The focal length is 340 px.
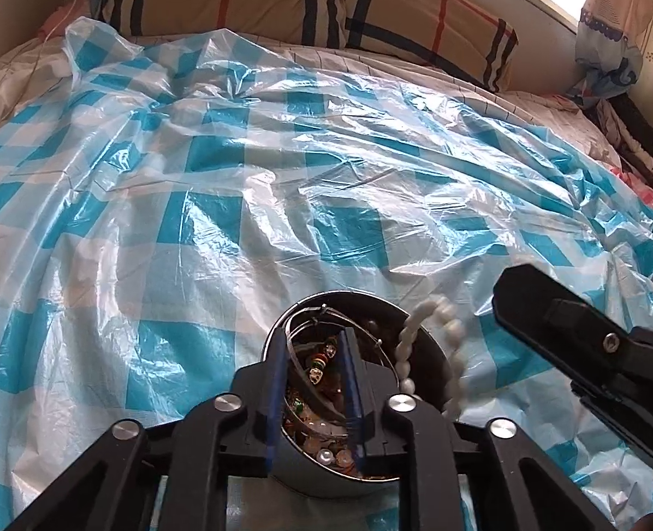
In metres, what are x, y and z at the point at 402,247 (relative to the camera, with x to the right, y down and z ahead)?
(0.060, -0.014, 0.260)

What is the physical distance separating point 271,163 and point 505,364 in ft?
0.85

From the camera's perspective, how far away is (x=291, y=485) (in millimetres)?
133

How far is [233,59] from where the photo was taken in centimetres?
51.0

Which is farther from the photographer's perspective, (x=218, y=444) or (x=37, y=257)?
(x=37, y=257)

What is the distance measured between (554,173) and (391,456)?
621mm

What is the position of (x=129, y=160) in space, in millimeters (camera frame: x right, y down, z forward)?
(-195, -103, 282)

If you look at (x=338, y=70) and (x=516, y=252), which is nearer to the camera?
(x=516, y=252)

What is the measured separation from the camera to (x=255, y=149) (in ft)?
1.01

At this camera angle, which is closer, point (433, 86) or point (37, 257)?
point (37, 257)

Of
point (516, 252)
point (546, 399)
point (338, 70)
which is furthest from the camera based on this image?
point (338, 70)

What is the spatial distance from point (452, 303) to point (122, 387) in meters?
0.21

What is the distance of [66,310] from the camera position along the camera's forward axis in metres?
0.15

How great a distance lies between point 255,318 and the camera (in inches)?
7.63

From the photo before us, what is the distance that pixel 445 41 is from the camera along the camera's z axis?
74.4 cm

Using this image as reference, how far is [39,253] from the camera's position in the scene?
0.17 m

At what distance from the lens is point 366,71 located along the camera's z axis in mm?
642

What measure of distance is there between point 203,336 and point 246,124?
0.28 m

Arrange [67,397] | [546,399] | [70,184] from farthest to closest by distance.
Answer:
[70,184] → [546,399] → [67,397]

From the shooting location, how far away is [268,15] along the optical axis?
621 millimetres

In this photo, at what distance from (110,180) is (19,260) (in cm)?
11.5

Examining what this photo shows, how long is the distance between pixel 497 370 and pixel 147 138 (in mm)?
403

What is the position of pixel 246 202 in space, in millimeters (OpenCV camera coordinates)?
(-61, -48, 250)
